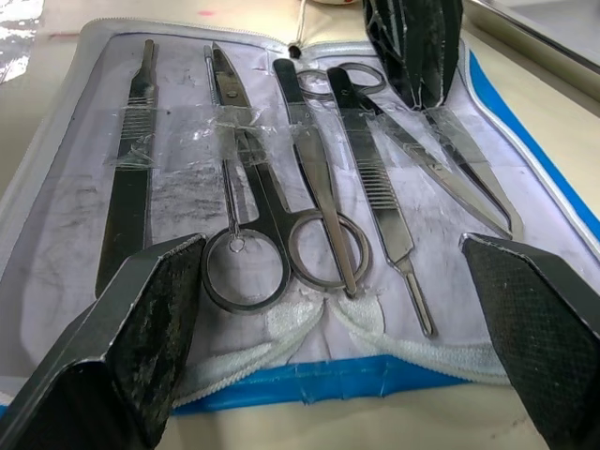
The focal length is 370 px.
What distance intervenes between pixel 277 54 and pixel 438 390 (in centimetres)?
15.1

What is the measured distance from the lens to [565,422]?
62 mm

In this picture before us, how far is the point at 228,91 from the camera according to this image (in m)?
0.14

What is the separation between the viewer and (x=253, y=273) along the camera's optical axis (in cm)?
9.6

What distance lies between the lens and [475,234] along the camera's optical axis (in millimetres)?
99

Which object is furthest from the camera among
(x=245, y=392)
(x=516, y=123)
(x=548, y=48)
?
(x=548, y=48)

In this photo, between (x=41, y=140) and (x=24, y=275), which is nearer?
(x=24, y=275)

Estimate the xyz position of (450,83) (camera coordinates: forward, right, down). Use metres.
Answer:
(0.151, 0.062, -0.057)

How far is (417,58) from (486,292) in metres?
0.10

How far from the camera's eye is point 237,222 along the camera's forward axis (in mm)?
104

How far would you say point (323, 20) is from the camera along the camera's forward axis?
0.694 ft

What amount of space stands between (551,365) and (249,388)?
0.189 feet

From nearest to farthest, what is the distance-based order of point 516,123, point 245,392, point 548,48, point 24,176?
point 245,392 → point 24,176 → point 516,123 → point 548,48

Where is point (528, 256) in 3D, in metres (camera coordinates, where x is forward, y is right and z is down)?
(0.073, 0.045, 0.007)

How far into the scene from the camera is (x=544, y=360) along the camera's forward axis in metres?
0.07

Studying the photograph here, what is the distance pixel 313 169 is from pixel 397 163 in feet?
0.10

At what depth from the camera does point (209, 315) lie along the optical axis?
3.46 inches

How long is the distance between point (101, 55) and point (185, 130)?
0.223 ft

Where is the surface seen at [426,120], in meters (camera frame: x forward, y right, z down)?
(0.144, 0.049, -0.040)

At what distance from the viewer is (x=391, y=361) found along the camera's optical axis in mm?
83

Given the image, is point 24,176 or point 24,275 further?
point 24,176

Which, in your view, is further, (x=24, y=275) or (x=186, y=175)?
(x=186, y=175)

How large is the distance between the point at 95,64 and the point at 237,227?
0.11 m
